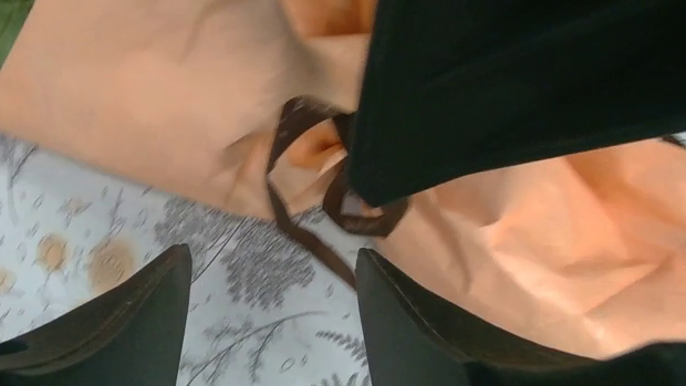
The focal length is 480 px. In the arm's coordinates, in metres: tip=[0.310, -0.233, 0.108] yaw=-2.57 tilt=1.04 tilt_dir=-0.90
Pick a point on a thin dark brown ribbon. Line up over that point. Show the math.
Thin dark brown ribbon: pixel (305, 112)
Where the gripper would land: (312, 264)
Gap right in the picture ≈ 0.007 m
Gap up in the picture ≈ 0.052 m
Picture right, in the arm's axes = (cos(yaw), sin(yaw)) = (cos(-2.57), sin(-2.57)) = (-0.841, -0.541)
Picture up, in the arm's axes = (-sin(yaw), cos(yaw)) = (0.541, -0.841)
Move = gap right × picture right + gap up × picture up = 0.007 × (-0.841, -0.541) + 0.052 × (0.541, -0.841) = (0.022, -0.048) m
Goal = tip + move = (0.310, -0.233) + (0.022, -0.048) = (0.332, -0.281) m
Distance to move = √(0.022² + (-0.048)²) = 0.053 m
Lined up before moving (within 0.02 m)? 0.053 ≥ 0.02, so no
